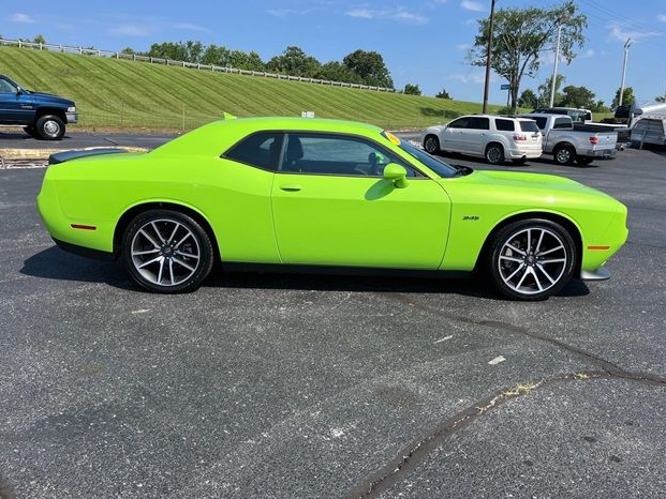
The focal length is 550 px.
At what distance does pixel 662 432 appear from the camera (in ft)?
9.26

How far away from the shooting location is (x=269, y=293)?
4.64 metres

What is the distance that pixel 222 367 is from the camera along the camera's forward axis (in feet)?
11.0

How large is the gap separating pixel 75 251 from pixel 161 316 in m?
1.13

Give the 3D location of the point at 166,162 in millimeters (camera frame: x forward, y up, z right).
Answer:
(4491, 711, -1352)

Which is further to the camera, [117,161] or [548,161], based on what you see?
[548,161]

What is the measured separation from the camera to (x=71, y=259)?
17.8ft

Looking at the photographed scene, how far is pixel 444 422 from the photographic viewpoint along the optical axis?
2829 mm

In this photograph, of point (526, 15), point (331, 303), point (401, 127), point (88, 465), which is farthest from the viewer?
point (526, 15)

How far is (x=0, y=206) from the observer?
24.8ft

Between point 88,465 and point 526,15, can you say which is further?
point 526,15

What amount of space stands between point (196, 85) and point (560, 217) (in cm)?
4998

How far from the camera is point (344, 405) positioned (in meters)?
2.97

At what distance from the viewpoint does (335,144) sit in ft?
14.9

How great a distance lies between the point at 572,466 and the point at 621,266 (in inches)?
157

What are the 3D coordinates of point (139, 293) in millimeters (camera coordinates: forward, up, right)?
(4565, -367, -1594)

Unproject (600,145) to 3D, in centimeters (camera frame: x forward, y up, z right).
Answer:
(1920, 364, 929)

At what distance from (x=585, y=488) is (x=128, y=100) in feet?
134

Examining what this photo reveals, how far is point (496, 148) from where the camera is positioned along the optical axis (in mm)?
18451

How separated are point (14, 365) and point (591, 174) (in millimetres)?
17169

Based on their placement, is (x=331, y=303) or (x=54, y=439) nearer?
(x=54, y=439)

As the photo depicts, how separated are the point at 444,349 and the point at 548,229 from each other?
151cm

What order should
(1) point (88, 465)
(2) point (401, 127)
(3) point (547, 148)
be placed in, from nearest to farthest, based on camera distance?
(1) point (88, 465), (3) point (547, 148), (2) point (401, 127)
